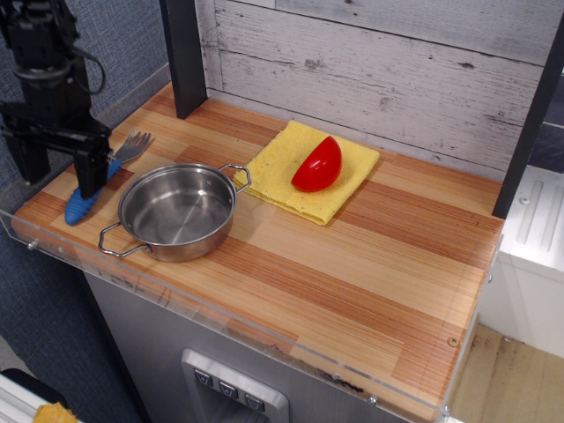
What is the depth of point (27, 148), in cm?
44.9
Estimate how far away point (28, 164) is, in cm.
45.5
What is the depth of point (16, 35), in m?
0.376
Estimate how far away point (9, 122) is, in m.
0.445
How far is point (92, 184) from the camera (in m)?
0.442
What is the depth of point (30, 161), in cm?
45.6
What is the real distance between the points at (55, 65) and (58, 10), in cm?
4.1
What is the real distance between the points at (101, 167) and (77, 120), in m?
0.046
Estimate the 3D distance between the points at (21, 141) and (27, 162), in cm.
2.1
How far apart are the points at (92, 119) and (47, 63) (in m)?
0.058
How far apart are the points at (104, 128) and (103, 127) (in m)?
0.002
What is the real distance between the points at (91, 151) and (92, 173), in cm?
2.0
